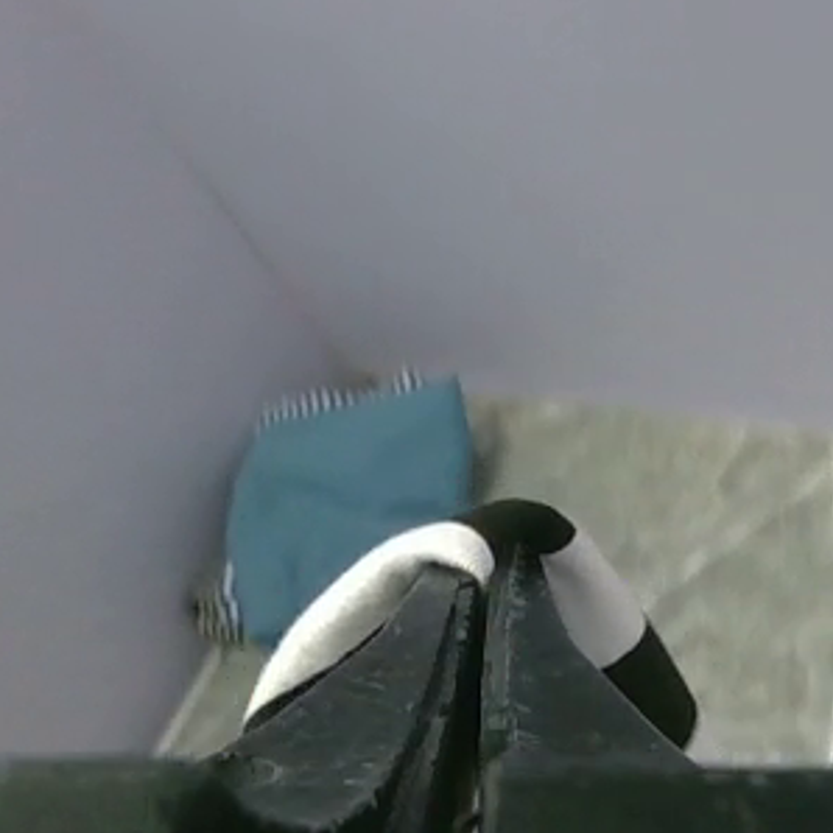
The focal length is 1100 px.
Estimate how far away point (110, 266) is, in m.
0.801
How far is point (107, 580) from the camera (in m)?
0.823
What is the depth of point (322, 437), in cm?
85.8
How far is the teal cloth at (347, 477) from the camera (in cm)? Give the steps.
Actual span ≈ 21.7 cm
Edges: (227, 562), (463, 397)
Apparent span = sqrt((463 - 227)^2 + (562 - 397)^2) = 288 px
Depth = focal length * actual span / apparent span = 1100 * 21.7 / 288 = 82.9 cm
